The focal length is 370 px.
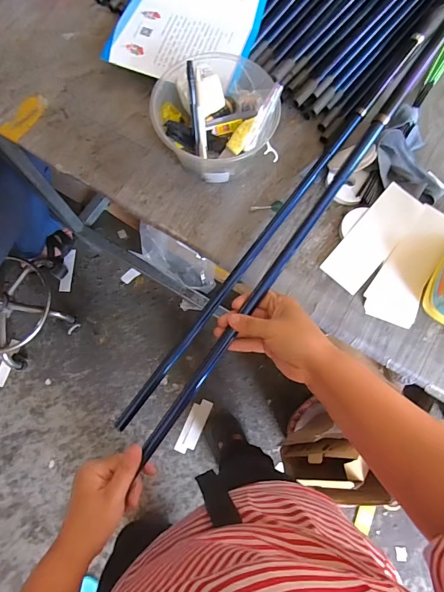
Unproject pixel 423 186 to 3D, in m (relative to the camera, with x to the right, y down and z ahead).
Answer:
(0.293, -0.160, 0.541)

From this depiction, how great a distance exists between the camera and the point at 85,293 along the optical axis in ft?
4.430

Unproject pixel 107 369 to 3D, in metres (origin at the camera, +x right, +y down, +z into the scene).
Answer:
(-0.392, 0.250, 1.274)

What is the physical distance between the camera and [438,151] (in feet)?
1.896

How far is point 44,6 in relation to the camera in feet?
2.083

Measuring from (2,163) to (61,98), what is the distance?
347 mm

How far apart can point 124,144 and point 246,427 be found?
96.9 cm

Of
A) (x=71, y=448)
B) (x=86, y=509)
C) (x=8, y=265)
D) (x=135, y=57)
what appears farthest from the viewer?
(x=8, y=265)

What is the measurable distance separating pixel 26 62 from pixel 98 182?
0.249m

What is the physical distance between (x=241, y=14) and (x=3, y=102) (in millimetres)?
402

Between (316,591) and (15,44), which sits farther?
(15,44)

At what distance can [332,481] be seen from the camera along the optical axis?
796 millimetres

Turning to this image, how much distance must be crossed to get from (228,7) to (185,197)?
0.319m

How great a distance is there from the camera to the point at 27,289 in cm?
136.2

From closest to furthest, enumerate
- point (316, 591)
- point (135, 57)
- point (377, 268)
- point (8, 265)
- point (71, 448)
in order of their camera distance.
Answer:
point (316, 591)
point (377, 268)
point (135, 57)
point (71, 448)
point (8, 265)

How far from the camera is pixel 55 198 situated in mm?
1031

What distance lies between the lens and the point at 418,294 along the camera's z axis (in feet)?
1.671

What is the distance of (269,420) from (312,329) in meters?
0.949

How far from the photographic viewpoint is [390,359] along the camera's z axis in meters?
0.498

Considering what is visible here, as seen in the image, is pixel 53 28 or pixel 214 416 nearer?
pixel 53 28

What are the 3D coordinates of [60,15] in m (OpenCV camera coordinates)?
(-0.273, -0.475, 0.629)

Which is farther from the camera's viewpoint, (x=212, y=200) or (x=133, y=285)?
(x=133, y=285)

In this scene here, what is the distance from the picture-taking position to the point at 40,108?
0.589 metres
